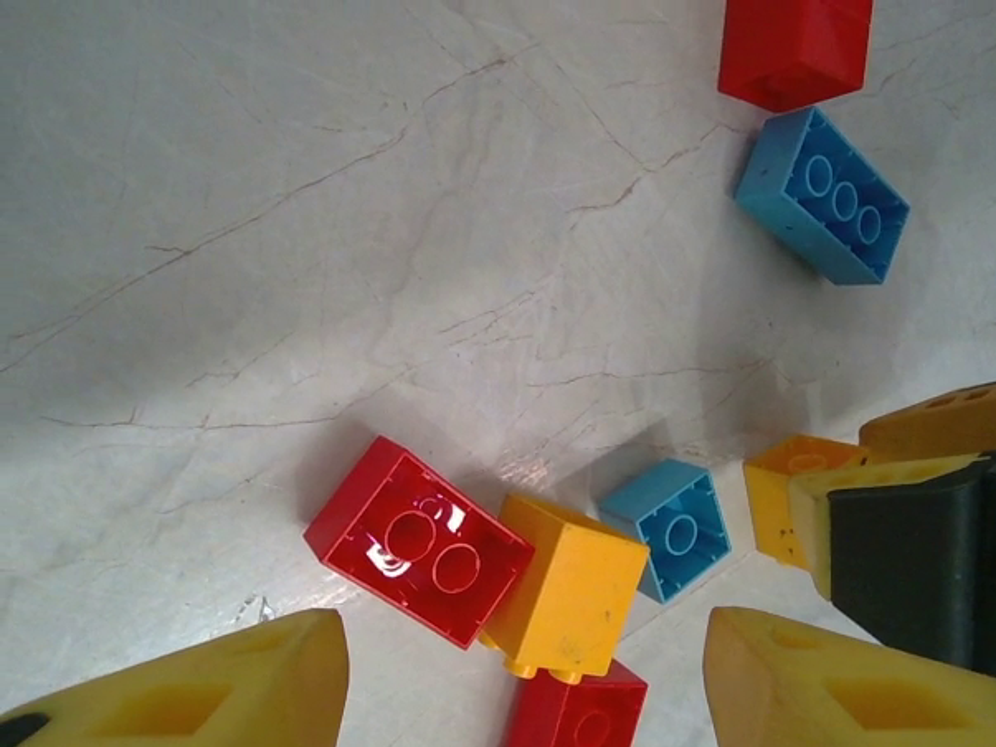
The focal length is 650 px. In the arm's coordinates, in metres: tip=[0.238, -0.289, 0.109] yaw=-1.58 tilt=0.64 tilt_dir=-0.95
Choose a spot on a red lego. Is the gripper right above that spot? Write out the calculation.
Red lego: at (398, 529)
Going straight down, the gripper lands at: (370, 526)
Offset right in the image ≈ 0.007 m
Offset up in the image ≈ -0.003 m
Image right, in the arm's axes = (cos(yaw), sin(yaw)) = (cos(-1.58), sin(-1.58)) = (-0.009, -1.000)
Image up, in the arm's axes = (-sin(yaw), cos(yaw)) = (1.000, -0.009)
Move = offset right × image right + offset up × image up = 0.007 × (-0.009, -1.000) + (-0.003) × (1.000, -0.009) = (-0.003, -0.007) m
New position = tip + move = (0.238, -0.289) + (-0.003, -0.007) = (0.235, -0.296) m
Length of the move = √((-0.003)² + (-0.007)²) = 0.008 m
Lined up (within 0.02 m)? 0.008 < 0.02, so yes
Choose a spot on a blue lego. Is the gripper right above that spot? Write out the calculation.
Blue lego: at (810, 185)
Going straight down, the gripper lands at: (370, 526)
Offset right in the image ≈ 0.154 m
Offset up in the image ≈ 0.094 m
Image right, in the arm's axes = (cos(yaw), sin(yaw)) = (cos(-1.58), sin(-1.58)) = (-0.009, -1.000)
Image up, in the arm's axes = (-sin(yaw), cos(yaw)) = (1.000, -0.009)
Move = offset right × image right + offset up × image up = 0.154 × (-0.009, -1.000) + 0.094 × (1.000, -0.009) = (0.093, -0.155) m
New position = tip + move = (0.238, -0.289) + (0.093, -0.155) = (0.331, -0.444) m
Length of the move = √(0.093² + (-0.155)²) = 0.181 m
Lined up (within 0.02 m)? 0.181 ≥ 0.02, so no
